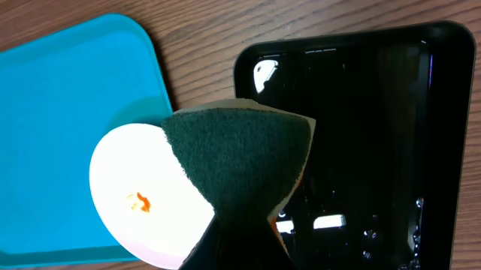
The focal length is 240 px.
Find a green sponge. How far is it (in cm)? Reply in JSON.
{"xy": [241, 146], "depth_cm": 7.1}
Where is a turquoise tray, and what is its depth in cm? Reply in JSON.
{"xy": [83, 86], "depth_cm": 30.4}
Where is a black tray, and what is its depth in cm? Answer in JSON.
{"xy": [378, 82], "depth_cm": 23.3}
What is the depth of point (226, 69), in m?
0.264
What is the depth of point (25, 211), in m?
0.378
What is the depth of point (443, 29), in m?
0.200
